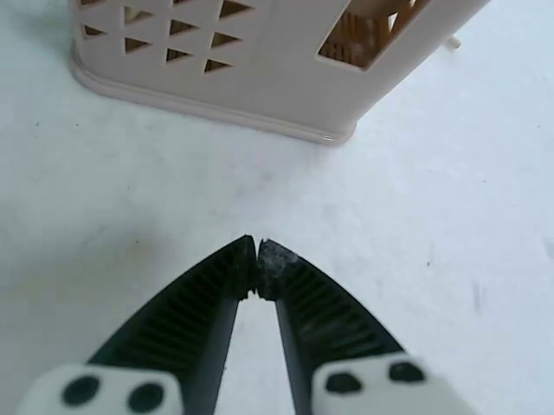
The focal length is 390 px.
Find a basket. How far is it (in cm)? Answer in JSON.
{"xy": [260, 78], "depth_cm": 17.1}
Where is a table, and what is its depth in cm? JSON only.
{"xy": [450, 243], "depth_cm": 22.6}
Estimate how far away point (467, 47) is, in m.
0.31
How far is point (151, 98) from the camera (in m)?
0.19
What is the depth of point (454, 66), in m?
0.29
